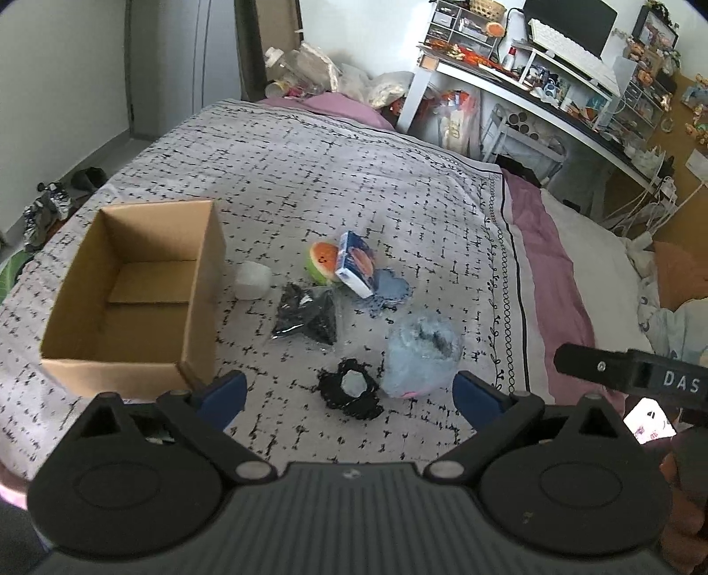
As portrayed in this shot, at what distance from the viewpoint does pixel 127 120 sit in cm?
127.3

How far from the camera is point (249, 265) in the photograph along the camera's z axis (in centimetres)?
36.9

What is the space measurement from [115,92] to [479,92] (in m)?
1.64

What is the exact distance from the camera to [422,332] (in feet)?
1.00

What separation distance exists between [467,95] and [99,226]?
1.09 meters

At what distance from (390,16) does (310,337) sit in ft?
3.79

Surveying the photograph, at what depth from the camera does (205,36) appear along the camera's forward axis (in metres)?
0.97

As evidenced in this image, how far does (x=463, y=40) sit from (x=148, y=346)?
113.6cm

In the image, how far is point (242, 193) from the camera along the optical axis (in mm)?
490

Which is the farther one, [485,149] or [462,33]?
[485,149]

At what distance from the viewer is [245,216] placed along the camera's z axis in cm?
45.7

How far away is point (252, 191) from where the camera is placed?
50.0 cm

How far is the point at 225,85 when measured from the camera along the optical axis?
3.755 feet

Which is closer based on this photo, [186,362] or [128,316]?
[186,362]

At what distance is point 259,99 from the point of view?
830 millimetres

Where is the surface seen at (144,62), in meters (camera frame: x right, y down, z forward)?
(-0.996, -1.121, 1.053)

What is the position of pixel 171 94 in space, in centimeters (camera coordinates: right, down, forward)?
(-85.5, -95.4, 118.7)

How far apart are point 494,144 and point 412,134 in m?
0.40

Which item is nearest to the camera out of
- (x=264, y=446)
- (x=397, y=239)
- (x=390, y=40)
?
(x=264, y=446)

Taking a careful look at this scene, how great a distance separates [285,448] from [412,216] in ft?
1.31

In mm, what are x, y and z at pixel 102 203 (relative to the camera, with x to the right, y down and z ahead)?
(-405, -148, 411)

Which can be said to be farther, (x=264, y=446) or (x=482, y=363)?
(x=482, y=363)

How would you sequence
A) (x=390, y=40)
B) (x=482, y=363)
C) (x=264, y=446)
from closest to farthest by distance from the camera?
1. (x=264, y=446)
2. (x=482, y=363)
3. (x=390, y=40)
